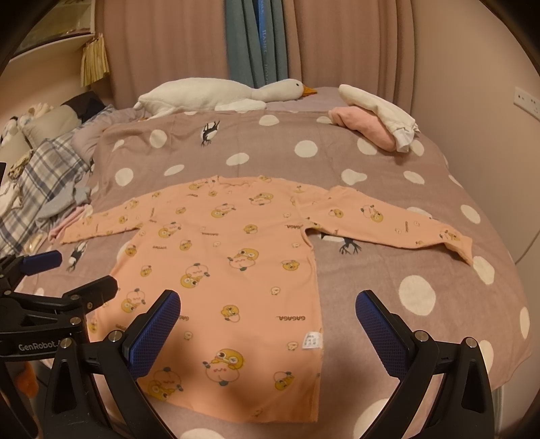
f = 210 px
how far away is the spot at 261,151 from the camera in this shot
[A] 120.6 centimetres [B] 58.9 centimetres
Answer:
[B]
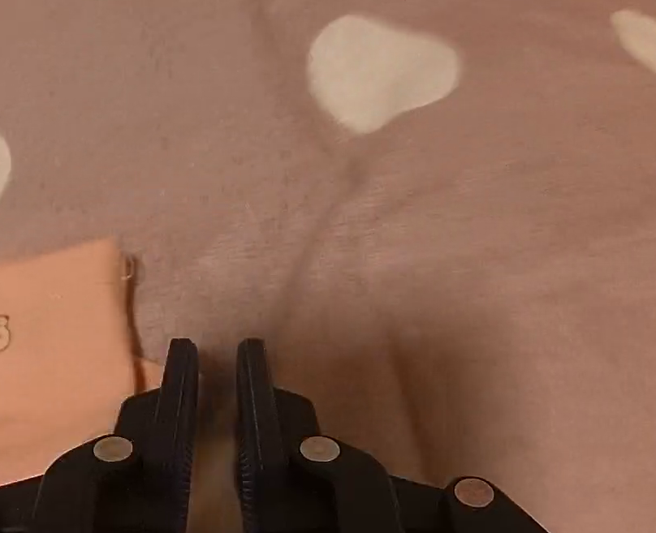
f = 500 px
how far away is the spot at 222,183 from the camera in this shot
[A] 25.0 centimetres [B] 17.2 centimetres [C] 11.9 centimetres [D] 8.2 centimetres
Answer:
[B]
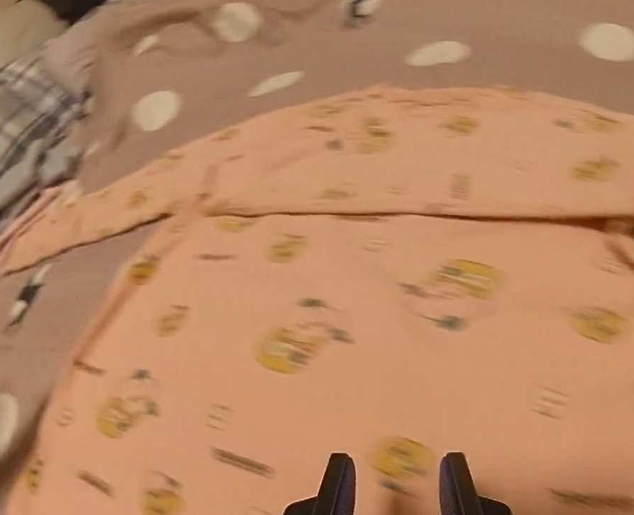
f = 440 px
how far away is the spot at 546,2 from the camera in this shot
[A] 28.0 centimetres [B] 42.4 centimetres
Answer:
[B]
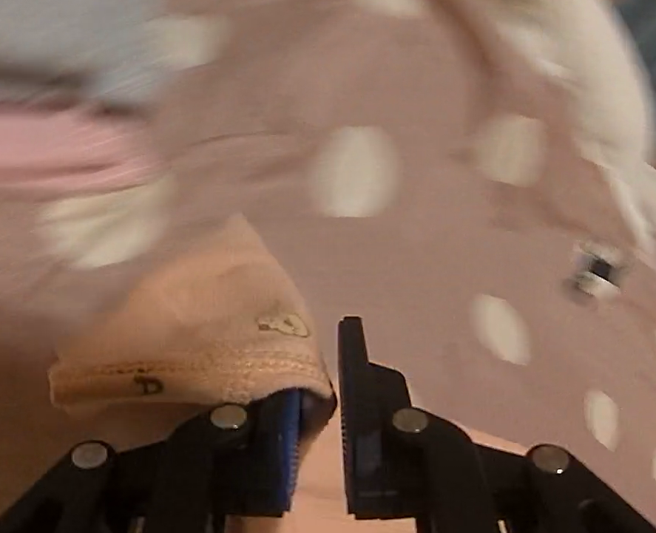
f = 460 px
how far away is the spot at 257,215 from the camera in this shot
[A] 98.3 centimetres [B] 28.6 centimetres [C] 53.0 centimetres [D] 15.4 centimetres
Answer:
[B]
